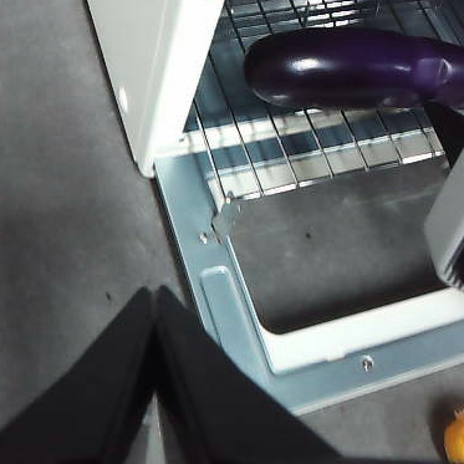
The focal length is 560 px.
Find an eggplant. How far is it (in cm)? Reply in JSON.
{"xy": [326, 69], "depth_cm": 30.1}
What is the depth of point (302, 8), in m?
0.471
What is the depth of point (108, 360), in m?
0.089
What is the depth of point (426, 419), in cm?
35.0
